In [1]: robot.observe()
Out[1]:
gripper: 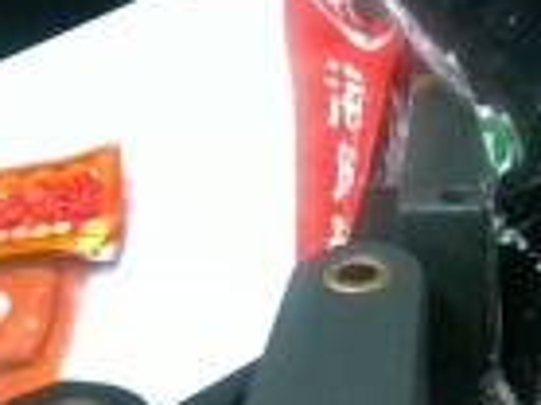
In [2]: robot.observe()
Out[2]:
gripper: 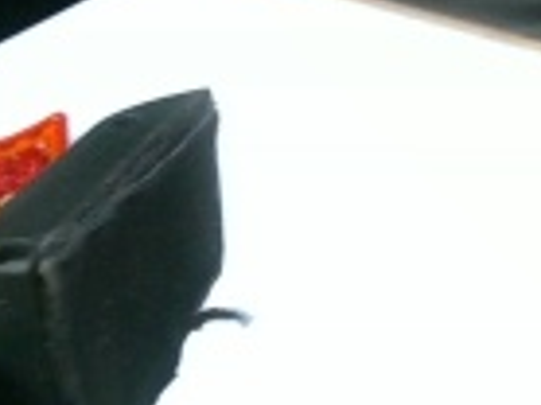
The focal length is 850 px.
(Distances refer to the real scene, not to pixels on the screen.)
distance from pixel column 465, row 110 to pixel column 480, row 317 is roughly 6 inches
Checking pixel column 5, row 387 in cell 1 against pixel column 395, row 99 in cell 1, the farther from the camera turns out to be pixel column 5, row 387 in cell 1.
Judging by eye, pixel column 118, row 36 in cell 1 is 28 inches from the camera.
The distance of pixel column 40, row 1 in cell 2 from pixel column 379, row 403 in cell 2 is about 47 inches.
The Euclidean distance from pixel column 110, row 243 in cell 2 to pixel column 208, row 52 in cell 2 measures 22 inches.
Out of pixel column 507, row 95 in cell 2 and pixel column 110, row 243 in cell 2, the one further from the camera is pixel column 507, row 95 in cell 2.
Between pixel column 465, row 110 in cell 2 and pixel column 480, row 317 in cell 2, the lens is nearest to pixel column 480, row 317 in cell 2.
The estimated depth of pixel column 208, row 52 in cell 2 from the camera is 25 inches.
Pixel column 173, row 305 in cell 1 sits 19 inches from the camera.
